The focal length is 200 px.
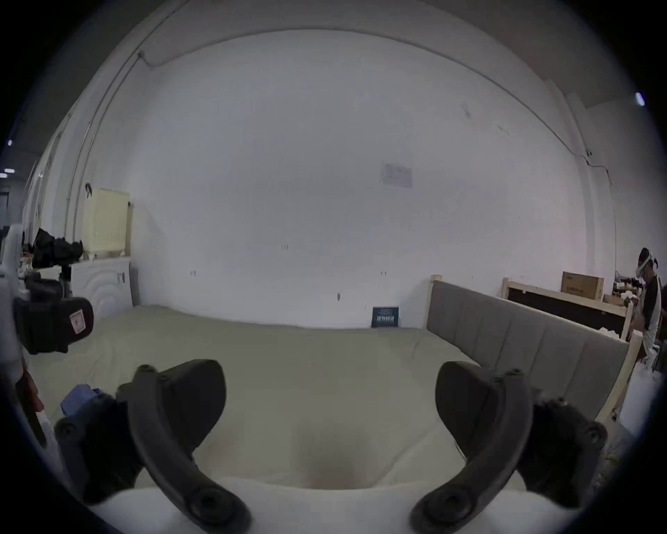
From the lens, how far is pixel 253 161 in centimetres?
106.9

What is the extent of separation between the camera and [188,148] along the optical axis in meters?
1.019

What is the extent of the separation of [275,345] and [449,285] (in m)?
0.949

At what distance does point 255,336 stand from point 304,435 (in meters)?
0.639

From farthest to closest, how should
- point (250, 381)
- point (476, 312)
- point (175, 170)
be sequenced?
1. point (175, 170)
2. point (476, 312)
3. point (250, 381)

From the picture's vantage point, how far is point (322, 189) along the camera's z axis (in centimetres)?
111.4

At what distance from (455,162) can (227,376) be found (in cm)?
179.8

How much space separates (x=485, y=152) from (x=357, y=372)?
72.20 inches

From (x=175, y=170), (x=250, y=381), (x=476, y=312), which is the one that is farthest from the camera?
(x=175, y=170)

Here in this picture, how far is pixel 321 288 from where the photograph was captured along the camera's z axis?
3.824ft

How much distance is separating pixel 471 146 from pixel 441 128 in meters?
0.295

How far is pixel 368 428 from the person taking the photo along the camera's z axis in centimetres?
40.2

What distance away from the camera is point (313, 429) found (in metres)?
0.396

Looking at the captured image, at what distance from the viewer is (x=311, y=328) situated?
1106 mm

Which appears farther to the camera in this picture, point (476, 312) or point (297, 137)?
point (297, 137)

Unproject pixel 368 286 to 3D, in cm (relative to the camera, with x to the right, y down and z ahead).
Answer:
(20.9, 11.6, 118.4)

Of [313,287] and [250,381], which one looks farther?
[313,287]

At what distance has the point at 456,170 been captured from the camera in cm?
114.2

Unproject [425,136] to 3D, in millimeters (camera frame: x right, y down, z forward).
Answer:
(654, -929, 1103)

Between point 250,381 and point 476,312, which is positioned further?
point 476,312

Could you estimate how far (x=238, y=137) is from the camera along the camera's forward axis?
104.3 cm

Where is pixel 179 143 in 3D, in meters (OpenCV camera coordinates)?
(-1.182, -0.955, 1.007)

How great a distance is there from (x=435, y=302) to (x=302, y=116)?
145.8 cm
